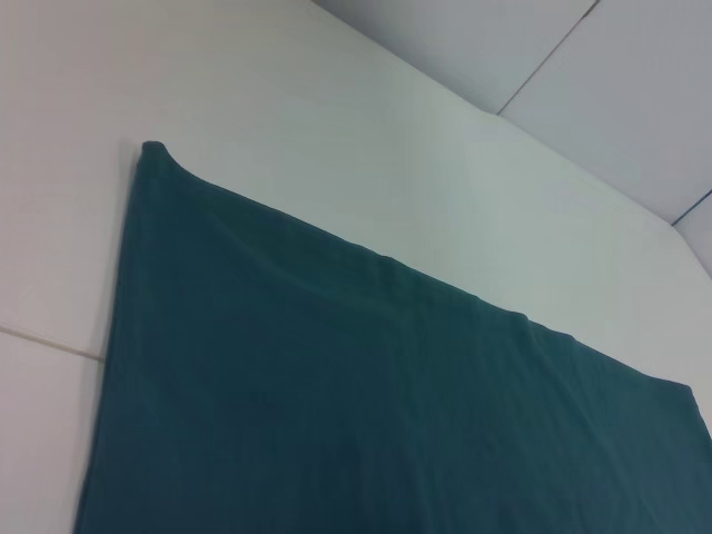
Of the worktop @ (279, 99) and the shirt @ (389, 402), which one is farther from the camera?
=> the worktop
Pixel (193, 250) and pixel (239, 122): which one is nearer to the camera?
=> pixel (193, 250)
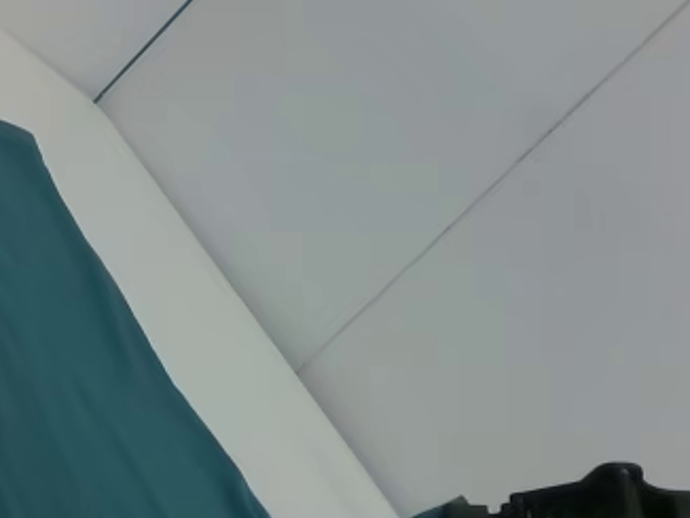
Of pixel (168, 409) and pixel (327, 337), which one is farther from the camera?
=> pixel (327, 337)
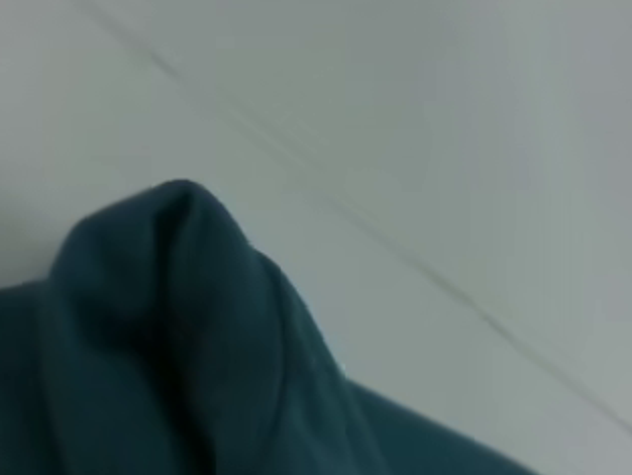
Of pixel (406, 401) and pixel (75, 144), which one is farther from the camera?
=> pixel (406, 401)
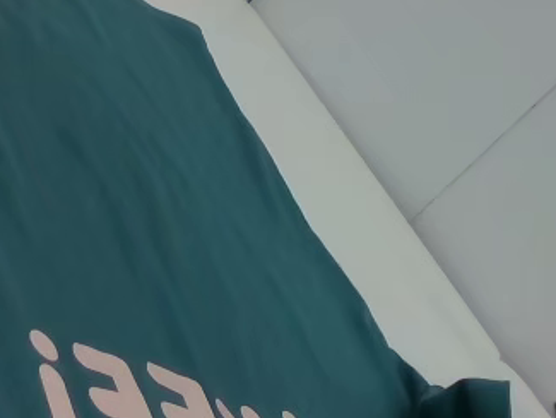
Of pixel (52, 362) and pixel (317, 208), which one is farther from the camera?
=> pixel (317, 208)
